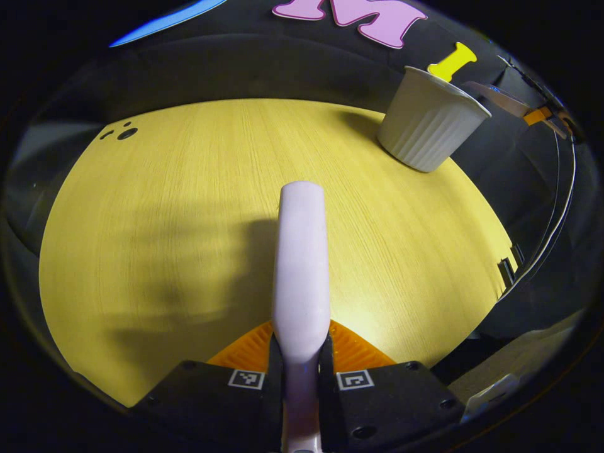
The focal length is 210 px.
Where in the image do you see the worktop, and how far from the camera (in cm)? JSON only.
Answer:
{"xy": [148, 220], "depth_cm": 21.2}

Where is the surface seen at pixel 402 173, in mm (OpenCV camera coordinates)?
(226, -137, 401)

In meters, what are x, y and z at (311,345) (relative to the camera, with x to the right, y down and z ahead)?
(0.006, 0.080, 0.100)

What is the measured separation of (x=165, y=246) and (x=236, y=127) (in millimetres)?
307

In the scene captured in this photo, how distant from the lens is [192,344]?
0.154 meters

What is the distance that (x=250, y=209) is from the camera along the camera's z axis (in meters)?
0.259

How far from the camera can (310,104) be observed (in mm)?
501

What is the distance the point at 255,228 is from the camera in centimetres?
24.7

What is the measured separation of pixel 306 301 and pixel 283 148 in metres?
0.318

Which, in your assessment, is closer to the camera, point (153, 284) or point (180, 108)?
point (153, 284)

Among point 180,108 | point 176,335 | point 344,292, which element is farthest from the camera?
point 180,108

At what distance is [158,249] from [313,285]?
0.198 metres

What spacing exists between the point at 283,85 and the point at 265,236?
0.485 m

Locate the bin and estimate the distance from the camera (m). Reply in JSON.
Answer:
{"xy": [431, 123], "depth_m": 0.303}

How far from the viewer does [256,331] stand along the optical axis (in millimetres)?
115

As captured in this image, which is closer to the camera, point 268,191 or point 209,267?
point 209,267

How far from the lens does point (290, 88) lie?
1.439 feet

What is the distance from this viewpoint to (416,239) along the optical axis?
30.3 centimetres

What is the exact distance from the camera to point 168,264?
0.636 feet

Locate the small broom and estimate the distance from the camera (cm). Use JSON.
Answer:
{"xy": [301, 264], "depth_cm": 12.7}
